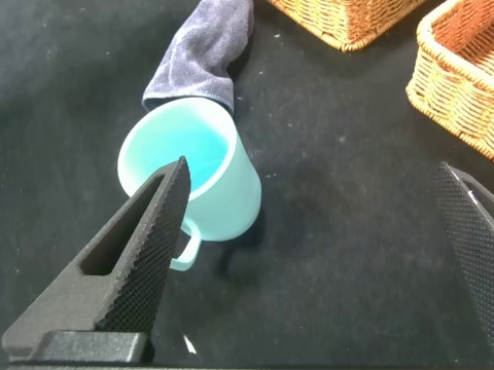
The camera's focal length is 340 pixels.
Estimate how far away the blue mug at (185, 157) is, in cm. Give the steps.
True span ≈ 10.8 cm
Edge pixels: (136, 125), (260, 206)
Span in the image = √((260 - 136)² + (206 - 125)²) = 148 px
Distance = focal length × true span / span in the image = 340 × 10.8 / 148 = 24.8 cm
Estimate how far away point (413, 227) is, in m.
0.251
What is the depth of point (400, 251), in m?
0.245
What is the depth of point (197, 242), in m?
0.252
